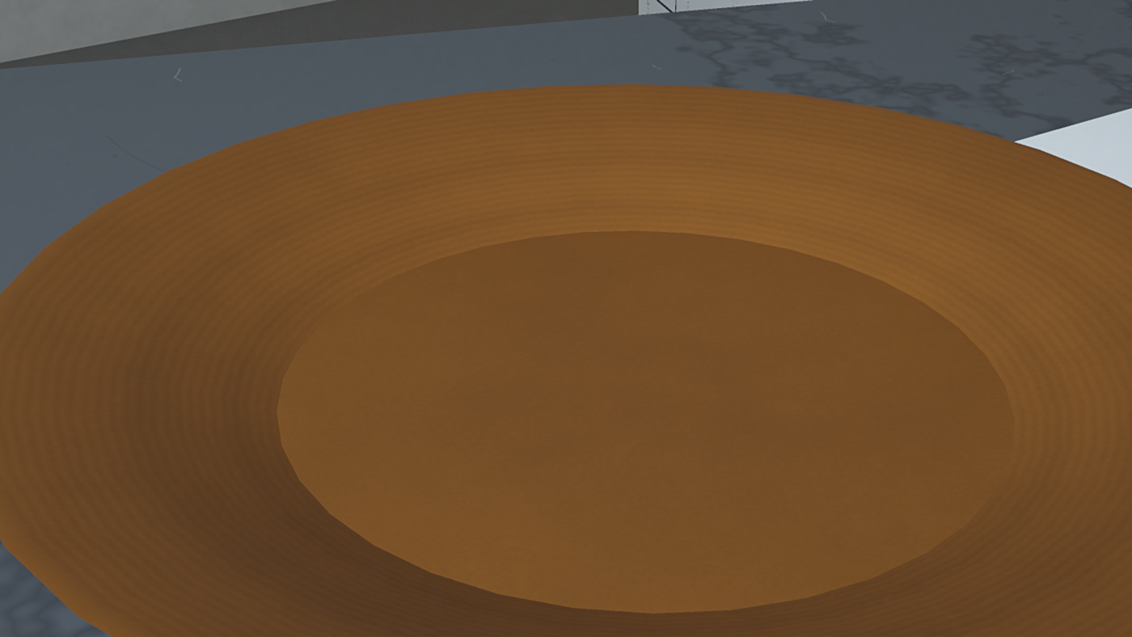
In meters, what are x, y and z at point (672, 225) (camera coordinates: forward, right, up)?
(0.300, 0.021, 0.018)

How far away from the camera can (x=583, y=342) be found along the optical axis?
10.22 inches

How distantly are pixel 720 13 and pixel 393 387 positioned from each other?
9.21 inches

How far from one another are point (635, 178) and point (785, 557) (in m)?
0.121

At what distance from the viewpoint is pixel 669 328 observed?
264 millimetres

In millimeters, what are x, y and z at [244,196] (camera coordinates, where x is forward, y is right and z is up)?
(287, -61, 23)

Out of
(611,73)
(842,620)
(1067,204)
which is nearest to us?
(842,620)

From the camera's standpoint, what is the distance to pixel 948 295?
272 millimetres

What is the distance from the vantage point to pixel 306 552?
200mm

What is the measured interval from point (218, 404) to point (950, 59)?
24.7cm

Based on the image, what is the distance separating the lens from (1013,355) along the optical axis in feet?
0.829

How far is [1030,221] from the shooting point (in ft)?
0.920

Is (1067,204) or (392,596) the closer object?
(392,596)

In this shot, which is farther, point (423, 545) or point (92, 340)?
point (92, 340)

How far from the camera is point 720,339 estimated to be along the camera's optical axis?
0.854ft

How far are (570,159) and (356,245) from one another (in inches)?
2.06

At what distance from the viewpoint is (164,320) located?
0.250 meters

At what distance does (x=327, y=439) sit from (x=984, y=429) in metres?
0.101

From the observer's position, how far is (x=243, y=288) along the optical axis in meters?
0.265

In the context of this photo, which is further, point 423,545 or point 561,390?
point 561,390

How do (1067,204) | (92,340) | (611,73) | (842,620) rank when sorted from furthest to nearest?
(611,73) → (1067,204) → (92,340) → (842,620)

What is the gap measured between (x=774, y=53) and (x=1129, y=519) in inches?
9.18

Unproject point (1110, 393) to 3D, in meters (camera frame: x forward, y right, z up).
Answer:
(0.234, 0.084, -0.012)
